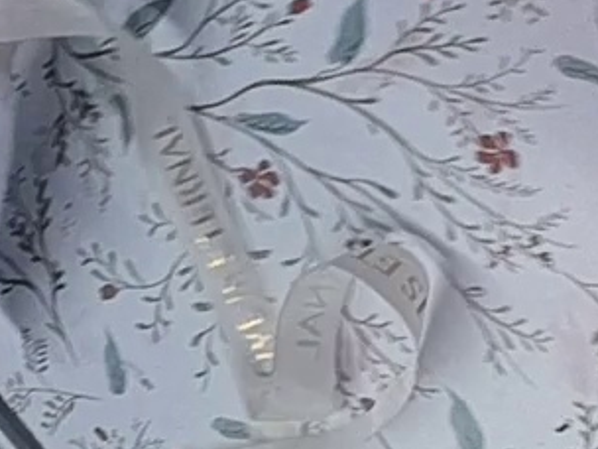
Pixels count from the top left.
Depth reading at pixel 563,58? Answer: 7.9 in
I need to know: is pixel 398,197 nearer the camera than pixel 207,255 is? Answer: Yes
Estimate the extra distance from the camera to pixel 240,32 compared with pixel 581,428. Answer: 1.8 in
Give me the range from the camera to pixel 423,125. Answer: 8.7 in
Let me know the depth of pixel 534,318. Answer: 8.3 in
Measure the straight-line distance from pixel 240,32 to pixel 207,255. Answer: 3.5 in
